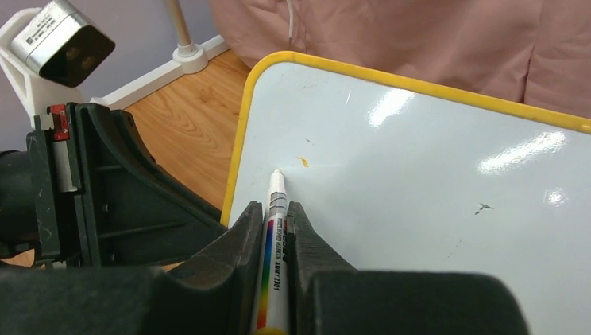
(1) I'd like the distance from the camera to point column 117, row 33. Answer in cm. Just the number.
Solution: 54.5
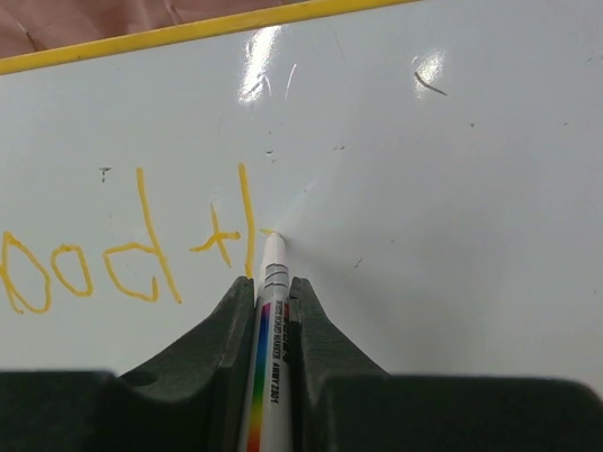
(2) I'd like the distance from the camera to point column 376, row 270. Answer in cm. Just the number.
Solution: 19.4
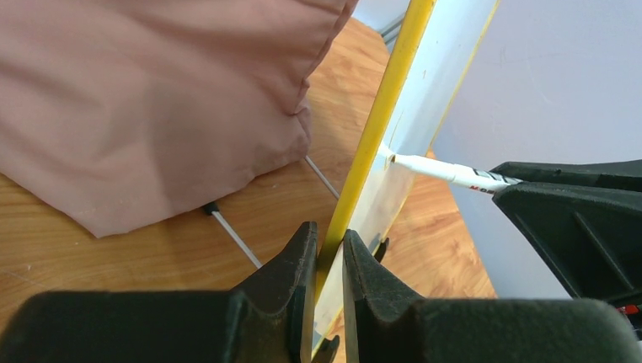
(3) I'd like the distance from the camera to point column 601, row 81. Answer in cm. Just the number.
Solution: 66.4
